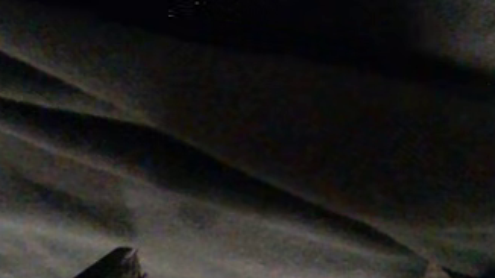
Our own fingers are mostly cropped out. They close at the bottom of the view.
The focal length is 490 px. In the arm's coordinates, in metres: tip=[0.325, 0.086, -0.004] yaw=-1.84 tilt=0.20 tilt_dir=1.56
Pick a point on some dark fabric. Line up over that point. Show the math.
Dark fabric: pixel (308, 56)
Where the gripper would land: (290, 255)
Gap right in the image ≈ 0.003 m
Gap up in the image ≈ 0.044 m
Image right, in the arm's axes = (cos(yaw), sin(yaw)) = (cos(-1.84), sin(-1.84)) = (-0.266, -0.964)
Image up, in the arm's axes = (-sin(yaw), cos(yaw)) = (0.964, -0.266)
Move = gap right × image right + gap up × image up = 0.003 × (-0.266, -0.964) + 0.044 × (0.964, -0.266) = (0.042, -0.015) m
Target = tip + move = (0.325, 0.086) + (0.042, -0.015) = (0.367, 0.071) m
Distance to move = √(0.042² + (-0.015)²) = 0.045 m
Already lined up (within 0.02 m)? 0.045 ≥ 0.02, so no
